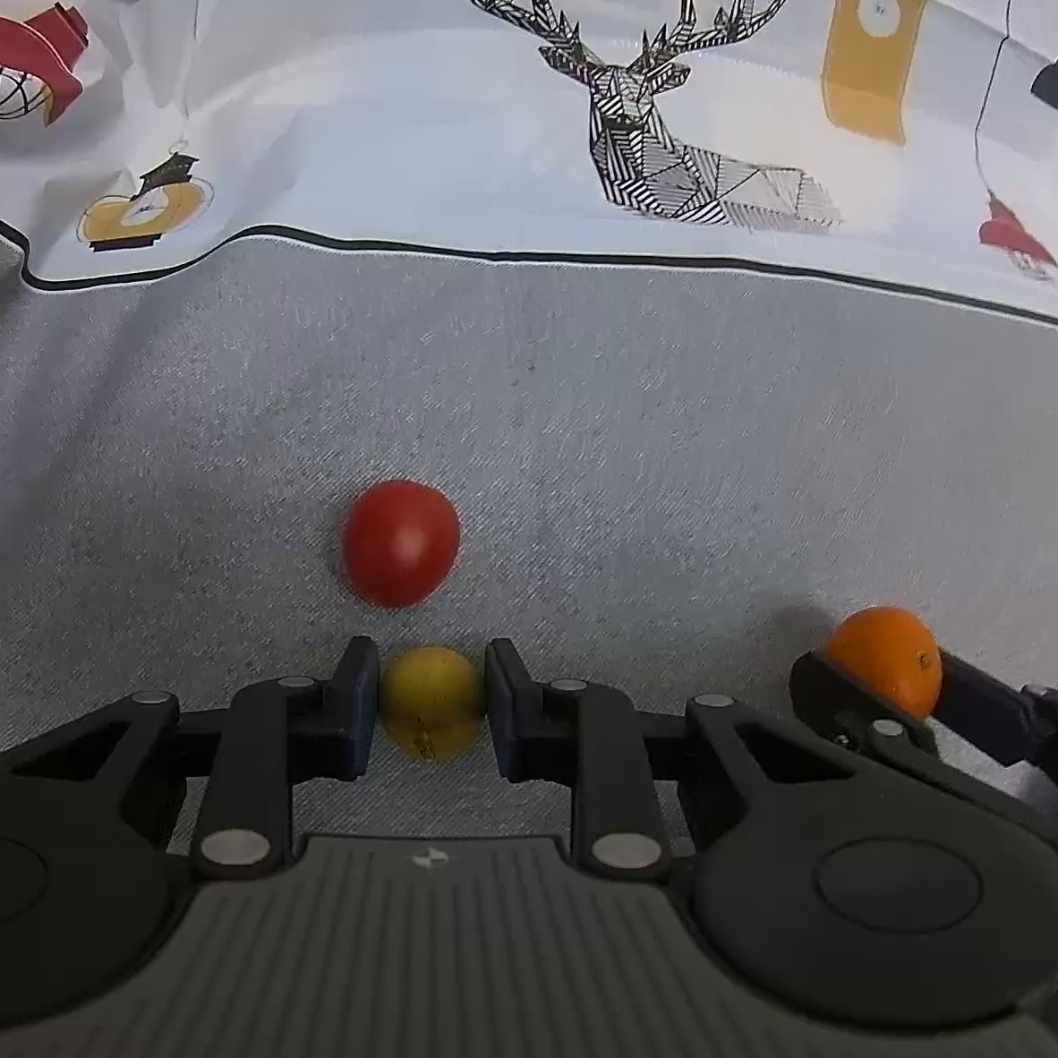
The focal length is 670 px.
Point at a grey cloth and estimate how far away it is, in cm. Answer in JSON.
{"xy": [12, 506], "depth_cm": 19.8}
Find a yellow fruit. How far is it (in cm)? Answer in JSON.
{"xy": [430, 692], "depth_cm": 14.0}
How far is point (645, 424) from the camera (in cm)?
21.3
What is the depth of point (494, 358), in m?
0.221
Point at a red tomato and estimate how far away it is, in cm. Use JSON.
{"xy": [400, 534], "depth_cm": 17.0}
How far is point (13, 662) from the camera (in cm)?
17.4
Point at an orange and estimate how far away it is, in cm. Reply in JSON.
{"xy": [888, 647], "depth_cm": 14.3}
